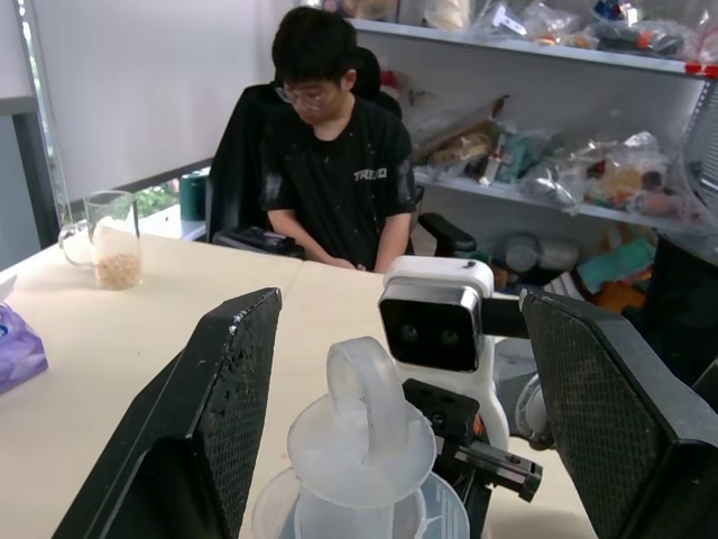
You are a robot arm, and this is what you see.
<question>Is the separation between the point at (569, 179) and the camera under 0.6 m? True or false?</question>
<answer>False</answer>
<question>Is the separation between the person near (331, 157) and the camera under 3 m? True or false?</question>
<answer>True</answer>
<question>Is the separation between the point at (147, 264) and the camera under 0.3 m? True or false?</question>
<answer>False</answer>
